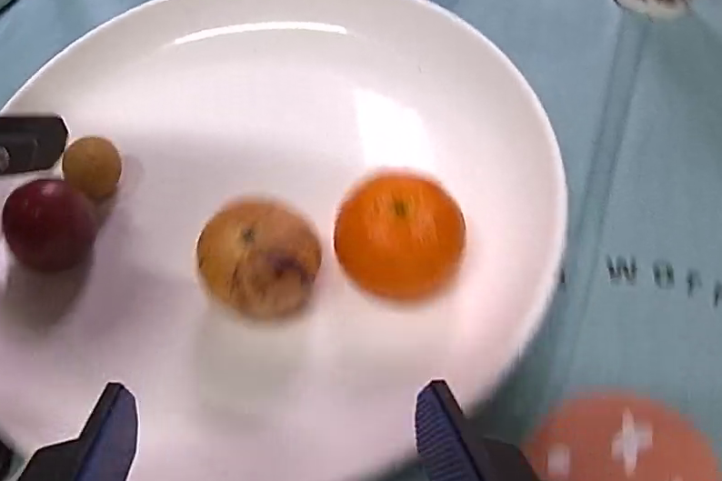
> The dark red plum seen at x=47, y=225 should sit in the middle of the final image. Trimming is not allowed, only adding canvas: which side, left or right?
left
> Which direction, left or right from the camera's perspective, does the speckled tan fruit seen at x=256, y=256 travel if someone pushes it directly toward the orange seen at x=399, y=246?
right
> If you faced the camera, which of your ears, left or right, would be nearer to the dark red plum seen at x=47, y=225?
right
